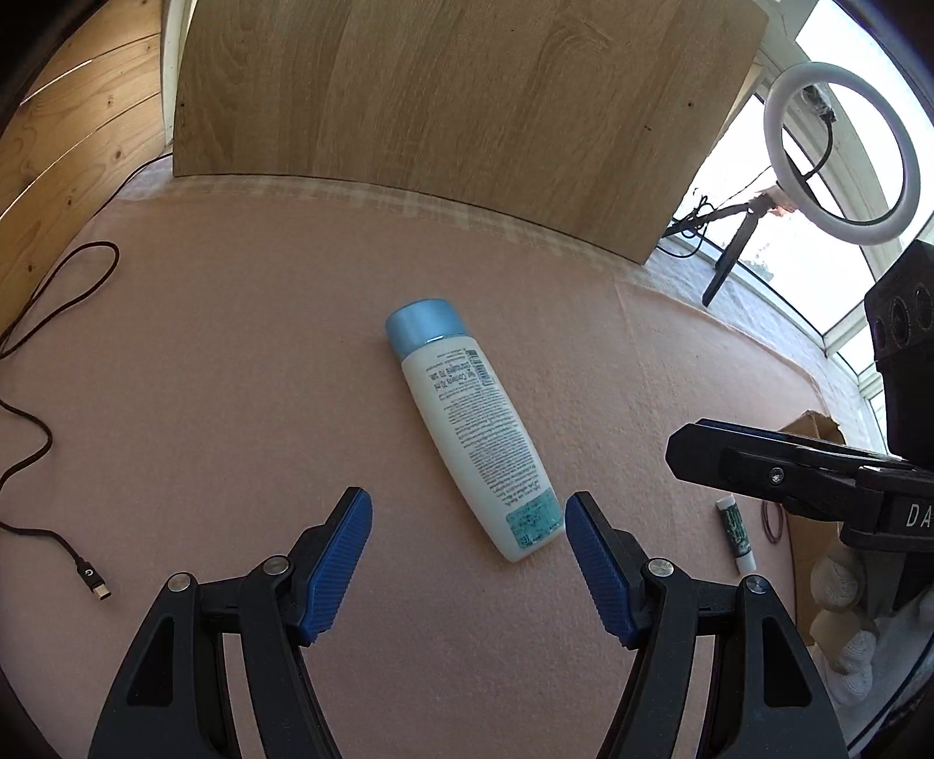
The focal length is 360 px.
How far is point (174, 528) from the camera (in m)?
0.12
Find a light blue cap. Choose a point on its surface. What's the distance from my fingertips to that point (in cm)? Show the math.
Where the fingertips would meet: pixel (468, 491), depth ≈ 13.1 cm
Light blue cap: pixel (420, 322), depth ≈ 18.8 cm
Ahead = object depth − fingertip depth = 18.8 − 13.1 = 5.7 cm
Right of the fingertips ≈ -2.6 cm
Down from the fingertips ≈ -7.5 cm
Distance = √(ahead² + right² + down²) = √(5.7² + (-2.6)² + (-7.5)²) = 9.8 cm
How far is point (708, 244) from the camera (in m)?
0.51
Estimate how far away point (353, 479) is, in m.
0.16
